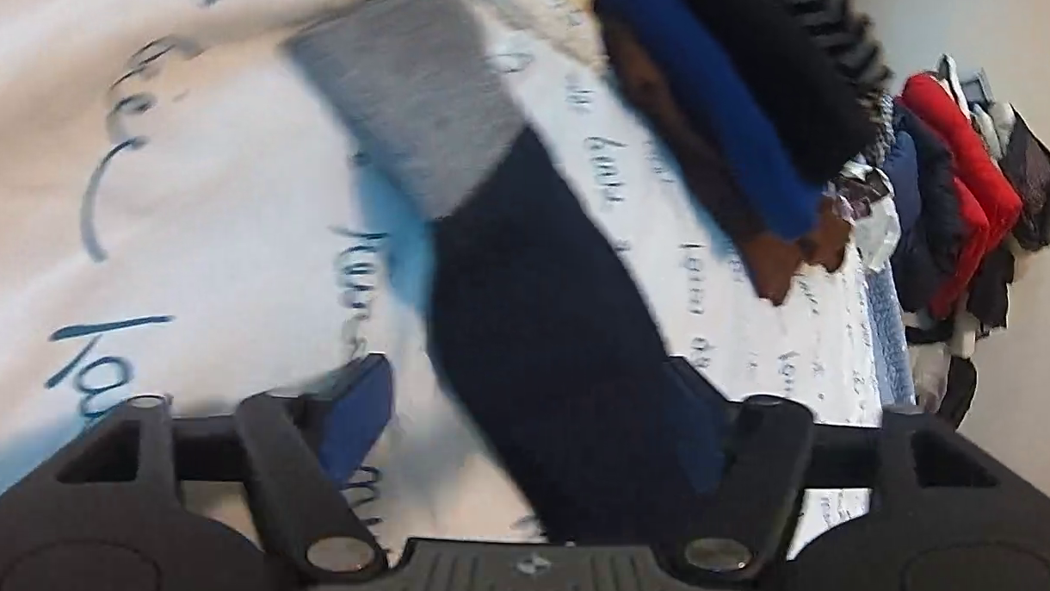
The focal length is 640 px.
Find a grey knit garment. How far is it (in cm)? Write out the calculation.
Pixel: (402, 69)
Edges: (366, 0), (462, 201)
Apparent span = sqrt((462 - 366)^2 + (201 - 0)^2) = 223 px
Actual span: about 6.9 cm
Distance = focal length * actual span / apparent span = 640 * 6.9 / 223 = 19.8 cm
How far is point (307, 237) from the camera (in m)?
0.15
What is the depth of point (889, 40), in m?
2.27
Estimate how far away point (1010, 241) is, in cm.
161.8
